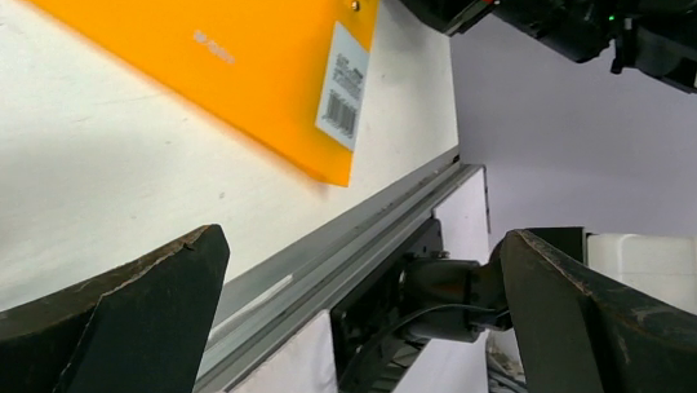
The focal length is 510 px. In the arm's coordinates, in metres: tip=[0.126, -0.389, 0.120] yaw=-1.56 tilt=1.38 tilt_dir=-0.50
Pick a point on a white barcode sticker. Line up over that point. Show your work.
White barcode sticker: pixel (342, 97)
Going straight down, the gripper lands at: (118, 241)
Error right in the image: about 0.144 m
Error up in the image: about 0.096 m
Image right, in the arm's axes = (cos(yaw), sin(yaw)) = (cos(-1.56), sin(-1.56)) = (0.011, -1.000)
Image up, in the arm's axes = (-sin(yaw), cos(yaw)) = (1.000, 0.011)
Move = error right * image right + error up * image up = 0.144 * (0.011, -1.000) + 0.096 * (1.000, 0.011) = (0.098, -0.143) m
Target = tip + move = (0.126, -0.389) + (0.098, -0.143) = (0.224, -0.532) m
Length of the move = sqrt(0.098^2 + (-0.143)^2) = 0.173 m
Lined up before moving (within 0.02 m)? 0.173 >= 0.02, so no
